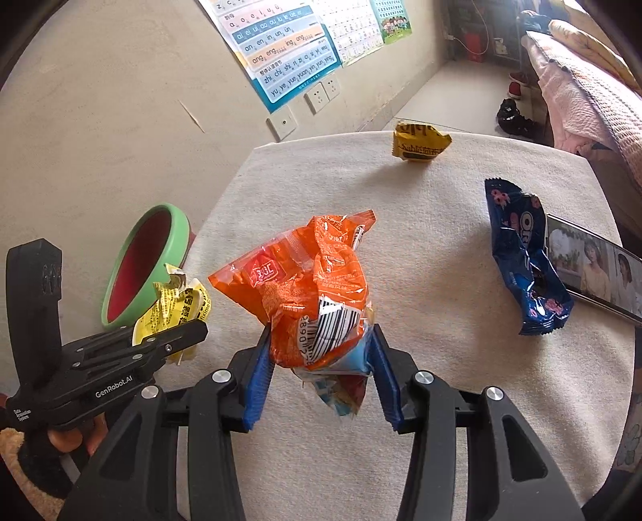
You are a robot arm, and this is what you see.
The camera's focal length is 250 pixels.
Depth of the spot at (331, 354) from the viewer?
0.090 m
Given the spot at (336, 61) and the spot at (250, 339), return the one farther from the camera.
The spot at (336, 61)
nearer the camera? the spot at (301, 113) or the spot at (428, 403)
The spot at (428, 403)
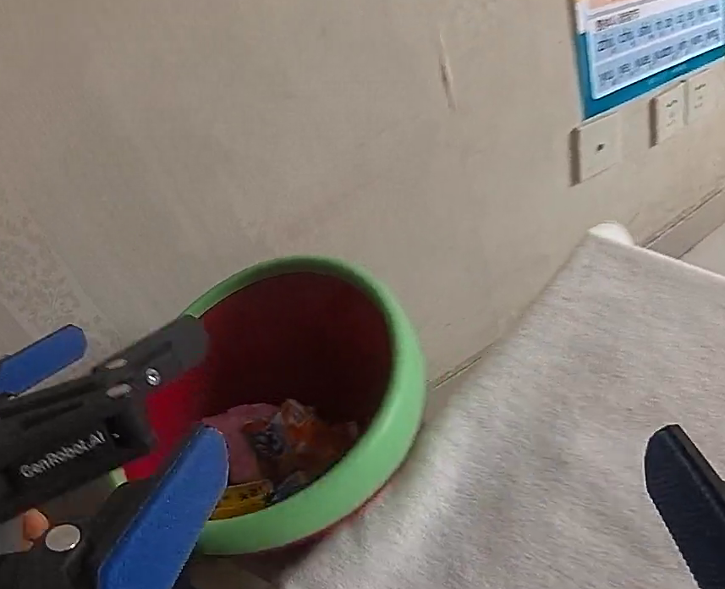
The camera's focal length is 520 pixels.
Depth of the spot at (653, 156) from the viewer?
0.722 m
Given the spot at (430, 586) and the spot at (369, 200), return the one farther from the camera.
The spot at (369, 200)
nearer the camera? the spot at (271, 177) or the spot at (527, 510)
The spot at (527, 510)
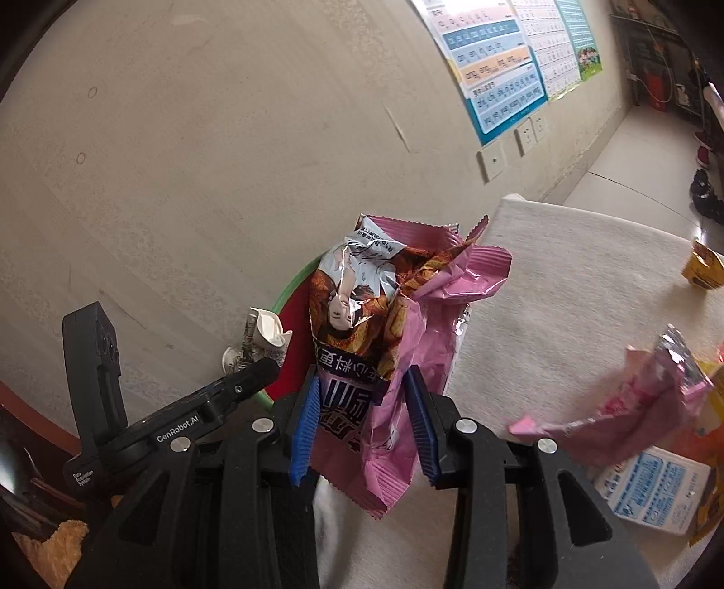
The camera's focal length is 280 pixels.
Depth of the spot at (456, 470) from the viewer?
0.062 m
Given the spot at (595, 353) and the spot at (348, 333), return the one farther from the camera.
The spot at (595, 353)
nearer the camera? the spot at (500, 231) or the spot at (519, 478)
The spot at (519, 478)
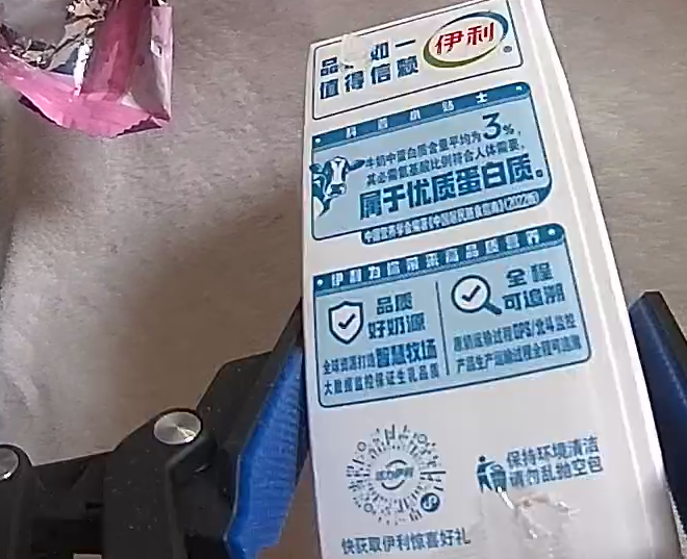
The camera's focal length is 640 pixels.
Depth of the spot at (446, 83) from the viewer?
0.110 m
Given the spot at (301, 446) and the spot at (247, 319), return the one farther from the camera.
The spot at (247, 319)
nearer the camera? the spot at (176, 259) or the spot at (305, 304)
The spot at (305, 304)
